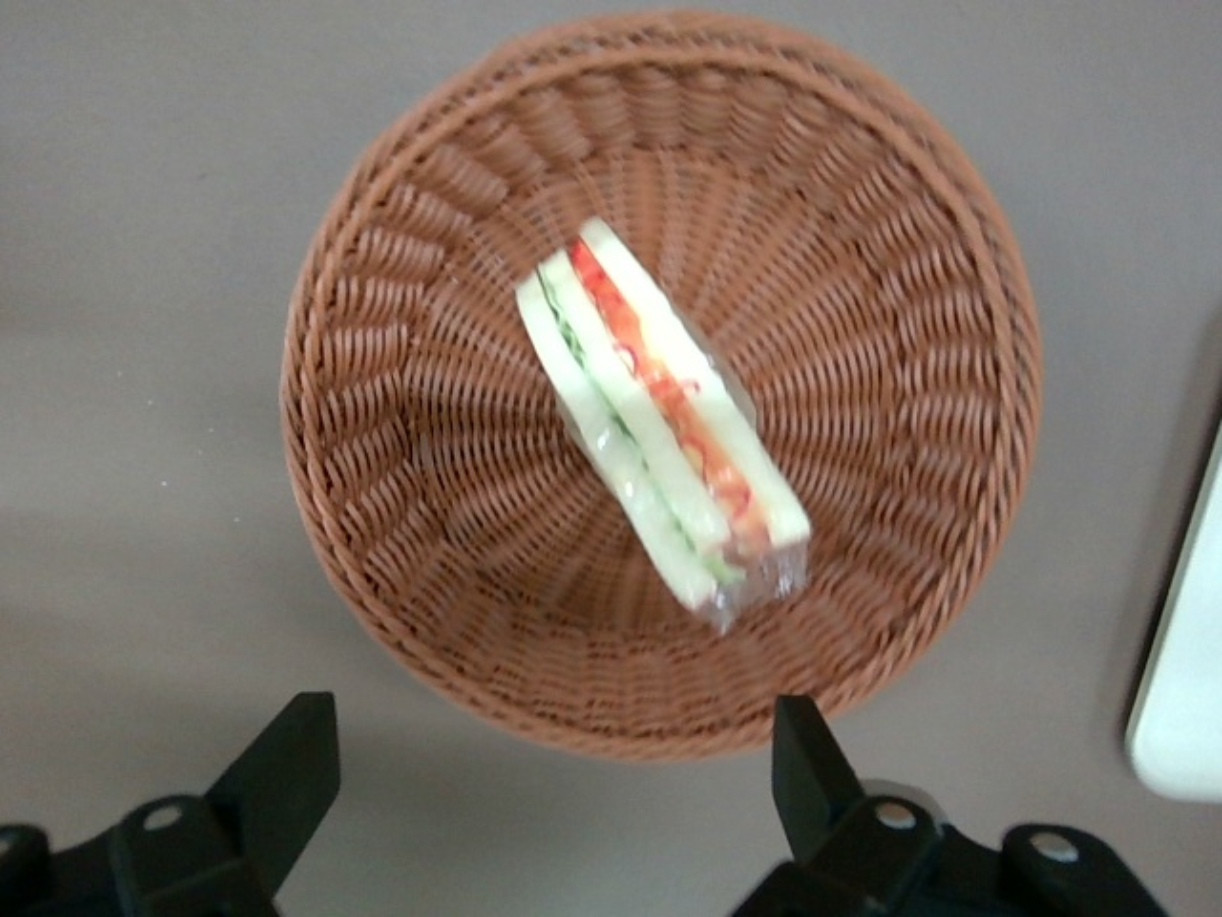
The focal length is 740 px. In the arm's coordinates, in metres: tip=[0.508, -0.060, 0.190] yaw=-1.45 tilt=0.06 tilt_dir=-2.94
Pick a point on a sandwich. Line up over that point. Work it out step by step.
Sandwich: at (659, 449)
Spot straight below the gripper: (584, 498)
Offset right in the image ≈ 0.027 m
Offset up in the image ≈ 0.041 m
Image right, in the arm's axes = (cos(yaw), sin(yaw)) = (cos(-1.45), sin(-1.45)) = (0.121, -0.993)
Image up, in the arm's axes = (-sin(yaw), cos(yaw)) = (0.993, 0.121)
Move = offset right × image right + offset up × image up = 0.027 × (0.121, -0.993) + 0.041 × (0.993, 0.121) = (0.044, -0.022) m
New position = tip + move = (0.508, -0.060) + (0.044, -0.022) = (0.552, -0.082) m
Distance to move = √(0.044² + (-0.022)²) = 0.049 m
Lined up to begin with (within 0.02 m)? 0.049 ≥ 0.02, so no
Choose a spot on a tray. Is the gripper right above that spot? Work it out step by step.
Tray: at (1188, 652)
Spot straight below the gripper: (584, 498)
Offset right in the image ≈ 0.301 m
Offset up in the image ≈ -0.087 m
Image right, in the arm's axes = (cos(yaw), sin(yaw)) = (cos(-1.45), sin(-1.45)) = (0.121, -0.993)
Image up, in the arm's axes = (-sin(yaw), cos(yaw)) = (0.993, 0.121)
Move = offset right × image right + offset up × image up = 0.301 × (0.121, -0.993) + (-0.087) × (0.993, 0.121) = (-0.050, -0.309) m
New position = tip + move = (0.508, -0.060) + (-0.050, -0.309) = (0.458, -0.369) m
Distance to move = √((-0.050)² + (-0.309)²) = 0.313 m
Lined up (within 0.02 m)? 0.313 ≥ 0.02, so no
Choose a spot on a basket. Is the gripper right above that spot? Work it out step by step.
Basket: at (442, 633)
Spot straight below the gripper: (584, 498)
Offset right in the image ≈ -0.062 m
Offset up in the image ≈ -0.053 m
Image right, in the arm's axes = (cos(yaw), sin(yaw)) = (cos(-1.45), sin(-1.45)) = (0.121, -0.993)
Image up, in the arm's axes = (-sin(yaw), cos(yaw)) = (0.993, 0.121)
Move = offset right × image right + offset up × image up = -0.062 × (0.121, -0.993) + (-0.053) × (0.993, 0.121) = (-0.060, 0.055) m
New position = tip + move = (0.508, -0.060) + (-0.060, 0.055) = (0.448, -0.005) m
Distance to move = √((-0.060)² + 0.055²) = 0.081 m
Lined up (within 0.02 m)? 0.081 ≥ 0.02, so no
